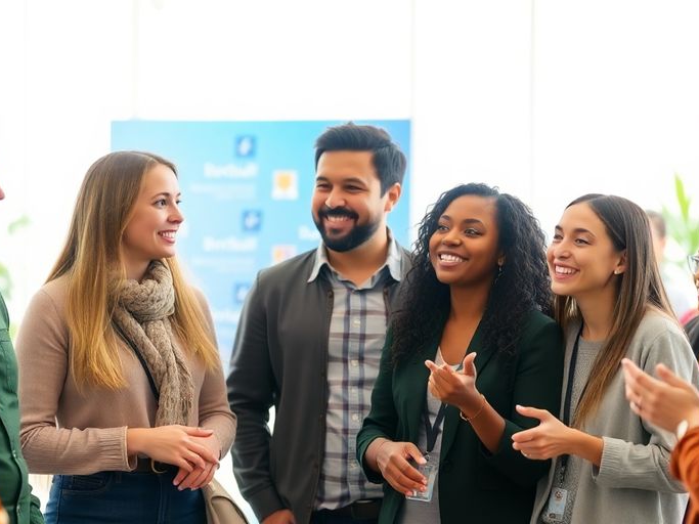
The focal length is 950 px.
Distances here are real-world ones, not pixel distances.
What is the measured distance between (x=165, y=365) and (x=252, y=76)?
181 inches

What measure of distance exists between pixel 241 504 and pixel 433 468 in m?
3.42

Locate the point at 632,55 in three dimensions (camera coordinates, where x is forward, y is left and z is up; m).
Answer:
(6.59, -1.97, 1.43)

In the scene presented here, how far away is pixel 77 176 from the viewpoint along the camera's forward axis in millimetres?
7081

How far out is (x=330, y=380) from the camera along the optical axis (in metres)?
2.97

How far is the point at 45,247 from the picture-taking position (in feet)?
23.3

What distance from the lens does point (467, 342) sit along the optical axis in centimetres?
272

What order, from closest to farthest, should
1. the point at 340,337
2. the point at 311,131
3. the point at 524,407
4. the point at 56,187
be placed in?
the point at 524,407, the point at 340,337, the point at 311,131, the point at 56,187

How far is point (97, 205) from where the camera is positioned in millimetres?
2661

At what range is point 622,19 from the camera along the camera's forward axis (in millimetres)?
6583

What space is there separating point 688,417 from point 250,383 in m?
1.68

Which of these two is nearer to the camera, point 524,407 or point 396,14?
point 524,407

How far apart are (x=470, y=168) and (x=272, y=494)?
3874 mm

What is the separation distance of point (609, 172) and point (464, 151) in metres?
1.04

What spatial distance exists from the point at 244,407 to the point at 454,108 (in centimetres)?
384

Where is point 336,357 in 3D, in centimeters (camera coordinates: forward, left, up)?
(298, 4, -30)

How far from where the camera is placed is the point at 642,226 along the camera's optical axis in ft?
8.51

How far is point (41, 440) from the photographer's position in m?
2.43

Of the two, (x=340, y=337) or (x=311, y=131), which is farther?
(x=311, y=131)

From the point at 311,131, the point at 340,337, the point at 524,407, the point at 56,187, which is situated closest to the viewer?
the point at 524,407

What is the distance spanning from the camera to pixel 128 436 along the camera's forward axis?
2.45m

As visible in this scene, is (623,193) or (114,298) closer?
(114,298)

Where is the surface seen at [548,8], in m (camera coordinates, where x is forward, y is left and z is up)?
(6.58, -1.38, 1.75)
